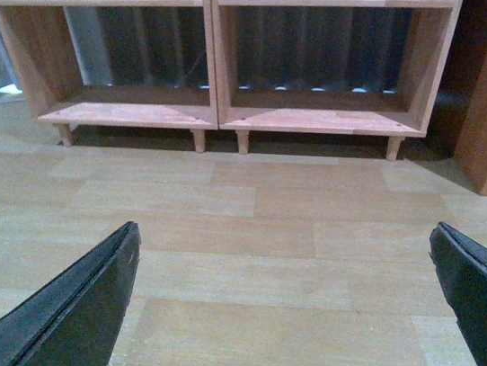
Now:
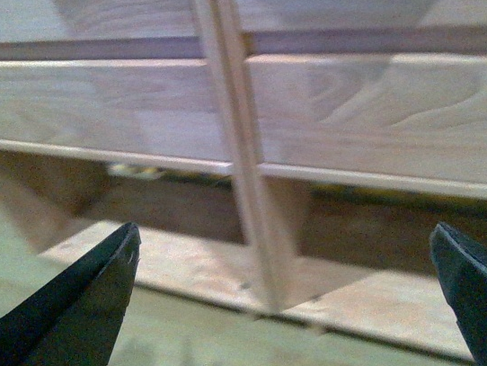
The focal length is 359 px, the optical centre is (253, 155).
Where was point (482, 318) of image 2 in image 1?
on the gripper
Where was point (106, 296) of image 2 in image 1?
on the gripper
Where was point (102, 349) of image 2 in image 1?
on the gripper
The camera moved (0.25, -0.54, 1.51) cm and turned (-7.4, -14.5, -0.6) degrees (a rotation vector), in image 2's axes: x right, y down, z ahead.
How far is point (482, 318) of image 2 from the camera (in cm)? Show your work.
Match in image 1: it moves with the camera, so can't triangulate
Depth by eye ≈ 8.1 cm
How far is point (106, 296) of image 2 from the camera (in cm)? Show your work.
Match in image 1: it moves with the camera, so can't triangulate
Depth by eye ≈ 8.2 cm
